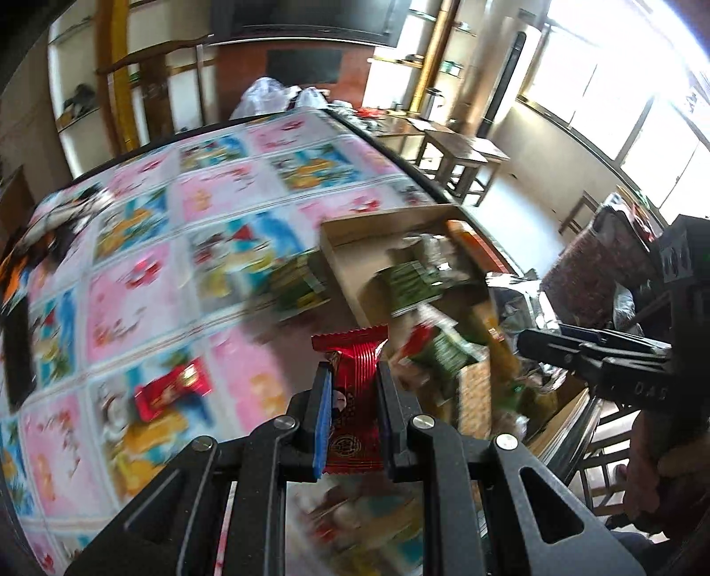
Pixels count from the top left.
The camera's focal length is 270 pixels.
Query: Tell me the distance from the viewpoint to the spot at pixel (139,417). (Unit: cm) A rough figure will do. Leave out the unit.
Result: 16
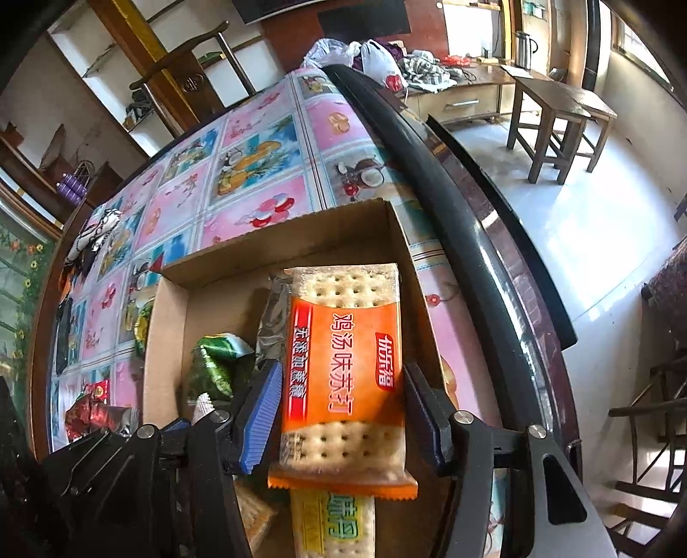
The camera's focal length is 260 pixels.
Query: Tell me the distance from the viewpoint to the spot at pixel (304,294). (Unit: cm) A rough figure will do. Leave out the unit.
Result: 13
